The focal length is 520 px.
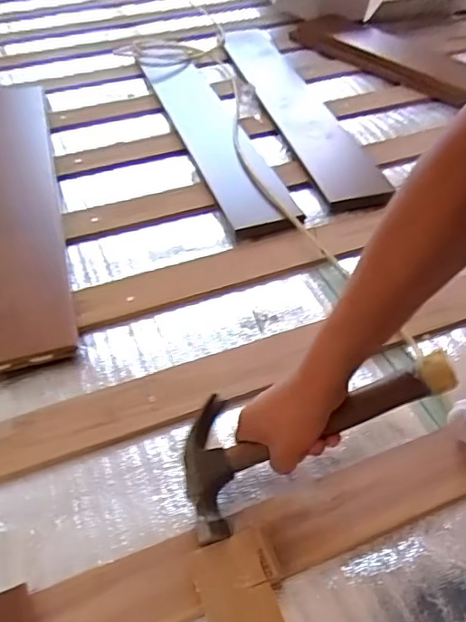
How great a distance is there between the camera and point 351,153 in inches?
42.33

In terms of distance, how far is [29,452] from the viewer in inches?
22.93

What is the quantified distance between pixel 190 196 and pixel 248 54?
2.123 feet

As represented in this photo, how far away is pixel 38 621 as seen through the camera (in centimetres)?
43.7

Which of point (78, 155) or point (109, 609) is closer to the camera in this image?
point (109, 609)

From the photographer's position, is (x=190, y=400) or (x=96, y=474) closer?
(x=96, y=474)

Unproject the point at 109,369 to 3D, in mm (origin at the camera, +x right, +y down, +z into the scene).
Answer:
(-160, 81, 687)

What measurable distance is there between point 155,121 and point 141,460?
85.5 centimetres

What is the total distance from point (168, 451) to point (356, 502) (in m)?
0.217

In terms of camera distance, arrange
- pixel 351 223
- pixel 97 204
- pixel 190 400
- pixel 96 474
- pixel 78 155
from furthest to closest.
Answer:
pixel 78 155
pixel 97 204
pixel 351 223
pixel 190 400
pixel 96 474

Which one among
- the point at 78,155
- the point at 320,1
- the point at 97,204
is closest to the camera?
the point at 97,204

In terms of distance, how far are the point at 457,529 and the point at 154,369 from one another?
40.6 centimetres

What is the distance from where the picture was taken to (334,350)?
0.421 meters

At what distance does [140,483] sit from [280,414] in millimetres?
199

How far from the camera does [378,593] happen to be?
432mm

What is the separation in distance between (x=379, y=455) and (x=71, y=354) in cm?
41.5

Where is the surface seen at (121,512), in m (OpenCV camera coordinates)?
(-0.118, 0.213, 0.524)

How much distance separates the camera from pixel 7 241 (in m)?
0.907

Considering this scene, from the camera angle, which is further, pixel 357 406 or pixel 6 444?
pixel 6 444

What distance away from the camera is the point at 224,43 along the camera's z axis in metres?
1.504

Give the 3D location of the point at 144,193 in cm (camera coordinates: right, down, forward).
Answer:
(-15.8, -20.3, 101.3)

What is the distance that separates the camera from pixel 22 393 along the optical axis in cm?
66.4

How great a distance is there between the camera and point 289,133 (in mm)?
1139
